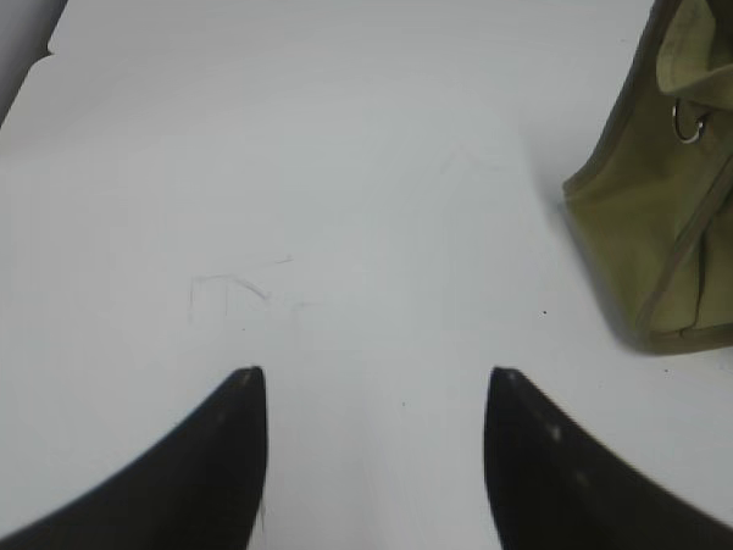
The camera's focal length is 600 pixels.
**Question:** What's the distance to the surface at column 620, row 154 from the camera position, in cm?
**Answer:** Around 35.8 cm.

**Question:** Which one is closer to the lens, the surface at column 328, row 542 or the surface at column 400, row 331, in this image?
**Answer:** The surface at column 328, row 542.

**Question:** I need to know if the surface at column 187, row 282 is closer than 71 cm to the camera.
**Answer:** Yep.

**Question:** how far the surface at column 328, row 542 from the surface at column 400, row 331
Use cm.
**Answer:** Around 12.9 cm.

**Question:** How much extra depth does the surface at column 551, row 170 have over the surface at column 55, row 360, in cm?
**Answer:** Around 11.1 cm.

